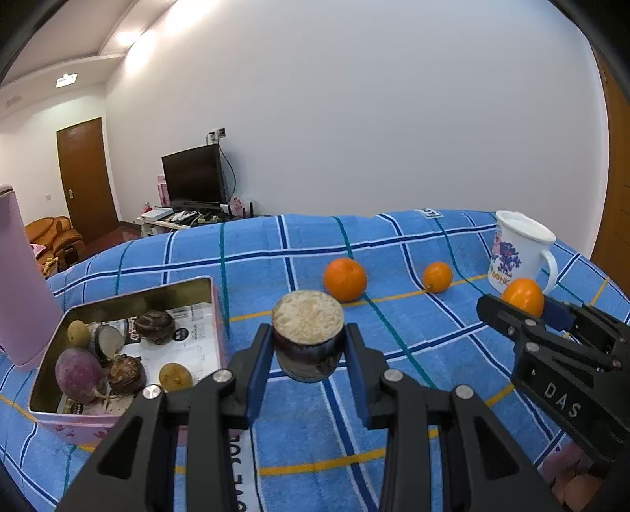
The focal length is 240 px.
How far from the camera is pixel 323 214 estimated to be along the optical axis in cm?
141.5

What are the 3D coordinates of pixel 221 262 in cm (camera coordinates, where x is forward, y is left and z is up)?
(28.1, 10.7, 0.8)

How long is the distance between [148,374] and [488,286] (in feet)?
1.37

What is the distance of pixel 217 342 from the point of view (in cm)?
15.4

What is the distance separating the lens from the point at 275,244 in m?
0.29

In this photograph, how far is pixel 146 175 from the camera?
87.52 inches

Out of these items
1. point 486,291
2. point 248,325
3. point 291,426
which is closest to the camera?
point 291,426

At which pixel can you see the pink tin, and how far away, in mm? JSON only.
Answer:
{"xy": [130, 298], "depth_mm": 208}

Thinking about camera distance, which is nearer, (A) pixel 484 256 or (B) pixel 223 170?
(A) pixel 484 256

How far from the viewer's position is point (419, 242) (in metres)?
0.31

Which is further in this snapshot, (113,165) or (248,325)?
(113,165)

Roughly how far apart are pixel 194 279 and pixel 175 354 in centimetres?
7.9

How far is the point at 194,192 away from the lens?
1691 millimetres

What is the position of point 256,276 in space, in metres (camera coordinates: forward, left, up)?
(0.280, 0.061, -0.008)

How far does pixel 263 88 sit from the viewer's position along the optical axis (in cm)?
117.8

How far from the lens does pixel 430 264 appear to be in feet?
0.90

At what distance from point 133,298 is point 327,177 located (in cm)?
125.3
